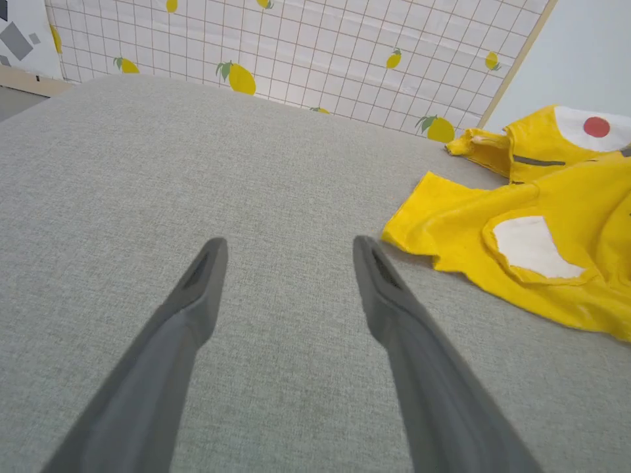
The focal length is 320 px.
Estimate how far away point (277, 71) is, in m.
0.86
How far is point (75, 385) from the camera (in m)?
0.14
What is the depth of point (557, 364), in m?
0.19
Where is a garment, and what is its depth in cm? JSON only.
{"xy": [572, 242], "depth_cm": 25.2}
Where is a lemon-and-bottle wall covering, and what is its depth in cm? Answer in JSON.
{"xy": [397, 64], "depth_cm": 80.8}
